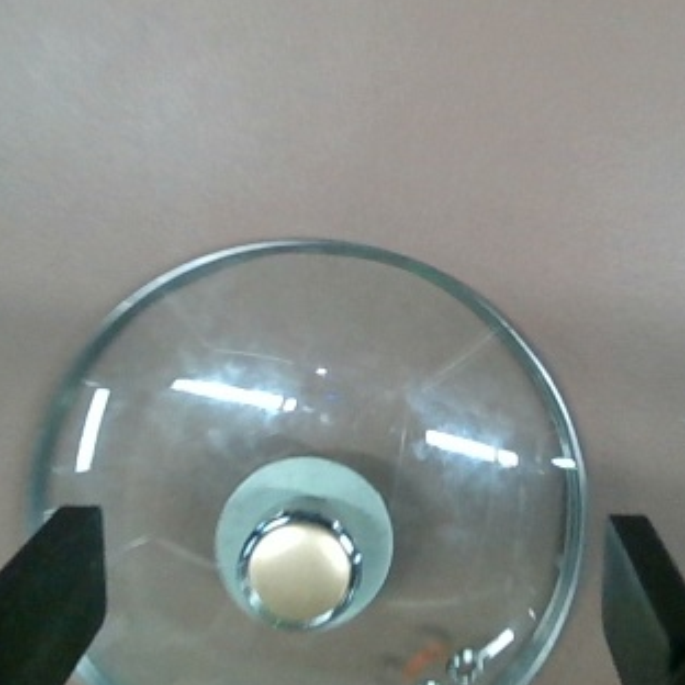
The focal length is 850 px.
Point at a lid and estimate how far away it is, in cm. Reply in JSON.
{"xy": [321, 446], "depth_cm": 37.0}
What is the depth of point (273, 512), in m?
0.320
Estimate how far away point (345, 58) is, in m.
0.367
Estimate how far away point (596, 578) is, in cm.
37.6
